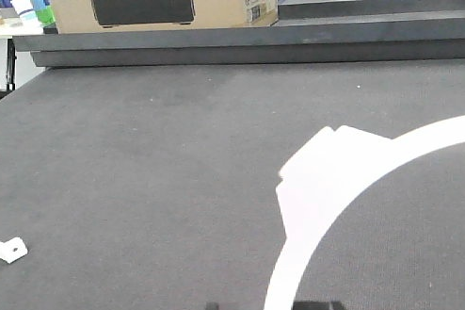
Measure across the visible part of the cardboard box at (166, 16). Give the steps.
Real size ≈ 49.0 cm
Opposite edges: (56, 16), (276, 16)
Size in the image = 276 - 56 = 220 px
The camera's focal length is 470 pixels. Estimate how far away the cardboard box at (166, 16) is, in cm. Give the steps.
Depth = focal length · real size / size in the image = 470 · 49.0 / 220 = 104.7 cm
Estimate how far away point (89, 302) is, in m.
0.512
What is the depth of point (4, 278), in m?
0.561
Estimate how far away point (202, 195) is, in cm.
64.3
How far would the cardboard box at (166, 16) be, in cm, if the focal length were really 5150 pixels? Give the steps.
Depth = focal length · real size / size in the image = 5150 · 49.0 / 220 = 1147.0 cm
